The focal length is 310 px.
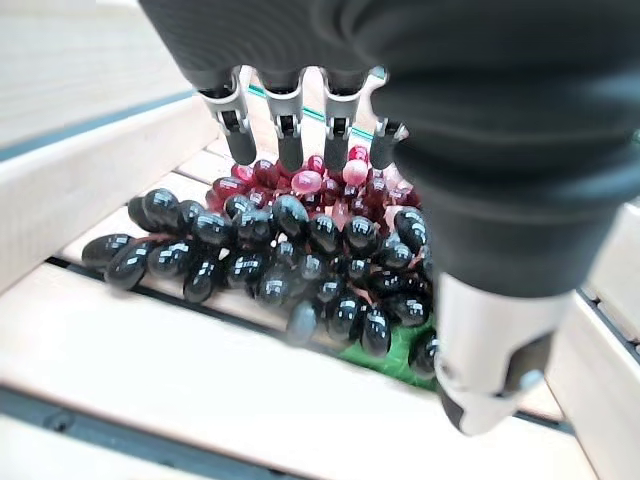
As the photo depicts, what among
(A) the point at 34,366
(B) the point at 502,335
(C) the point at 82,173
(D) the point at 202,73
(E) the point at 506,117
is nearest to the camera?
(E) the point at 506,117

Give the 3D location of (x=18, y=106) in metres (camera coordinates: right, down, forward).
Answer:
(-0.140, -0.069, 0.141)

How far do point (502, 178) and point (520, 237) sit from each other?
0.01 meters

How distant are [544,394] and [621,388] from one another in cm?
5.0

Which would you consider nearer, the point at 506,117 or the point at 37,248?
the point at 506,117

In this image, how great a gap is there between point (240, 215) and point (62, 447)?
0.13 metres

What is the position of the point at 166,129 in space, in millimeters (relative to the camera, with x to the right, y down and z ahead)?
(-137, -110, 270)

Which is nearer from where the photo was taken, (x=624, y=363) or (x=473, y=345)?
(x=473, y=345)

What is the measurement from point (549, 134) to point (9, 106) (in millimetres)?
201

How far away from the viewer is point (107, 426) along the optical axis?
131 millimetres

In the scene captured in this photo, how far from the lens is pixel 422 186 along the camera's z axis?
63 mm

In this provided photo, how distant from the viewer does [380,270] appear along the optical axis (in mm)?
189

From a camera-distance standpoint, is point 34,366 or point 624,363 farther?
point 624,363

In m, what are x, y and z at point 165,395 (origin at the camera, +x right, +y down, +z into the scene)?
(-0.074, 0.063, 0.145)

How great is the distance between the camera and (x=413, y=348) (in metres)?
0.19

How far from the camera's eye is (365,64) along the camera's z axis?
0.07 metres

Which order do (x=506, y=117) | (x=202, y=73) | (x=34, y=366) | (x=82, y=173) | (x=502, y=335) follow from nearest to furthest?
(x=506, y=117), (x=502, y=335), (x=202, y=73), (x=34, y=366), (x=82, y=173)

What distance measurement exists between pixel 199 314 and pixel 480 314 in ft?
0.51

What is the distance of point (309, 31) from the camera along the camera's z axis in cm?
6.5

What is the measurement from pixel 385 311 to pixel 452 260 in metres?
0.12

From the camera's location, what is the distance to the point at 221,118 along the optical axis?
0.14m

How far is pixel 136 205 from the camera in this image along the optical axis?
0.604ft

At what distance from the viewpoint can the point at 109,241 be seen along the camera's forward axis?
0.585 ft
